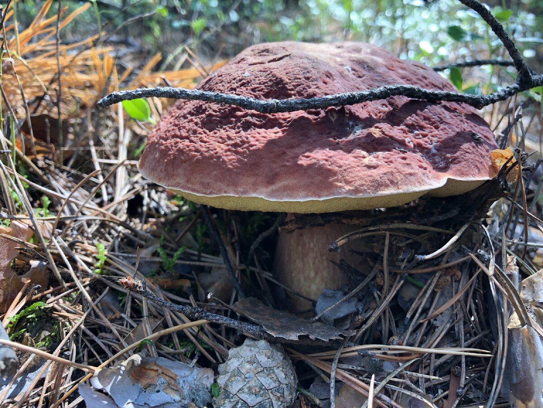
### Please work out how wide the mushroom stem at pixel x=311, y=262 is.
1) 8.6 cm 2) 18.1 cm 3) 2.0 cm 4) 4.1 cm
4)

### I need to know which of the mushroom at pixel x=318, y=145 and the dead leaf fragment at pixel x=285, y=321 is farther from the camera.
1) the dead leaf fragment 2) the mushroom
1)

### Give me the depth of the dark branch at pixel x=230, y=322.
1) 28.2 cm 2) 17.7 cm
2)

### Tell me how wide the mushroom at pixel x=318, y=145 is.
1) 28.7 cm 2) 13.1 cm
2)

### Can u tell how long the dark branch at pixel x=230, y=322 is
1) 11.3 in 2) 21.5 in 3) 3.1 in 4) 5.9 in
3)

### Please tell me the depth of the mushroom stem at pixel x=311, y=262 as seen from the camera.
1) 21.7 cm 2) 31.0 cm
1)

